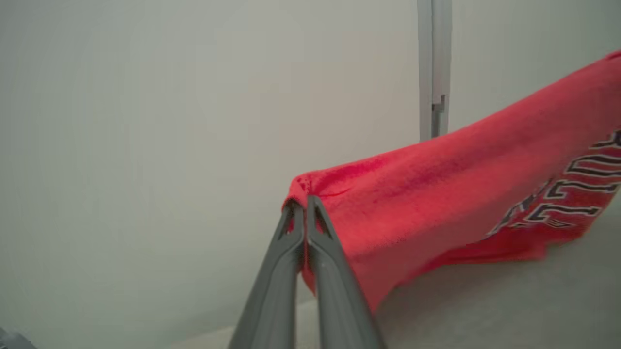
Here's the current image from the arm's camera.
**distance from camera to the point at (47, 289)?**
It's roughly 41.2 cm from the lens.

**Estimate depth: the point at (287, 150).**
About 44.0 cm.

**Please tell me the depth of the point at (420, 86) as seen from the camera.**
45.2 cm.

